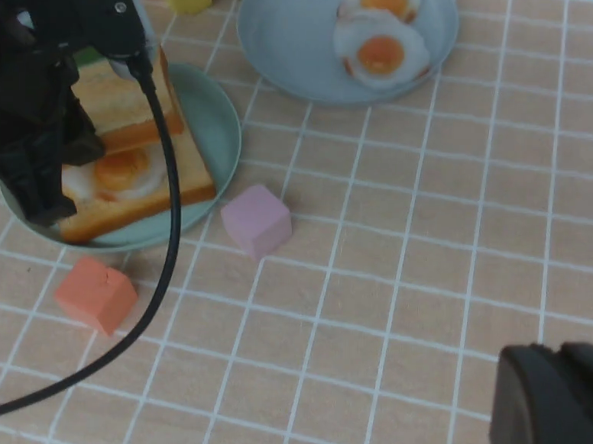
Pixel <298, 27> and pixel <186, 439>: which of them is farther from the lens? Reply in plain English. Farther: pixel <298, 27>
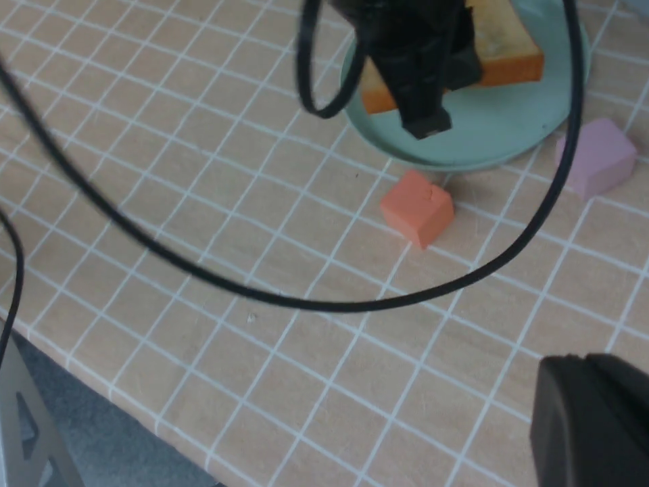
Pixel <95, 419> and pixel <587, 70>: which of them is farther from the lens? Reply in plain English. Farther: pixel <95, 419>
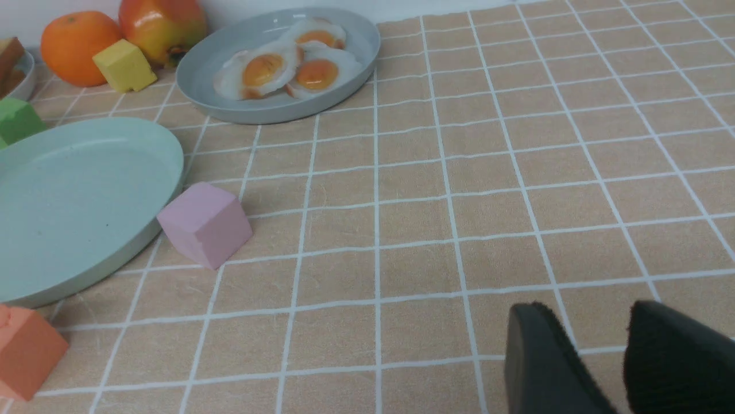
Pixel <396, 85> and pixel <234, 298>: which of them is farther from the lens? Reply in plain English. Farther: pixel <396, 85>
